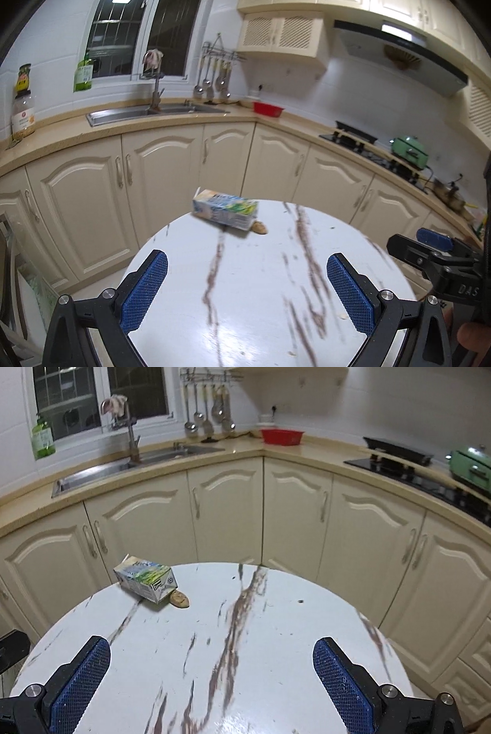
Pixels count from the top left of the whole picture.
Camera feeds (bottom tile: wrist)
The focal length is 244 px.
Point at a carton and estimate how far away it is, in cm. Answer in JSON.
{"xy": [146, 583], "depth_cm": 36.2}
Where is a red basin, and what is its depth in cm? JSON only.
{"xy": [282, 436], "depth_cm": 117.5}
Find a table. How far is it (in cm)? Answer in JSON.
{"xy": [272, 631], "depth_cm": 33.1}
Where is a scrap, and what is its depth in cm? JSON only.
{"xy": [180, 599], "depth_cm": 38.5}
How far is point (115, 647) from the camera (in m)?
0.328
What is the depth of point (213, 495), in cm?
107.5
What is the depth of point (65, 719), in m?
0.062
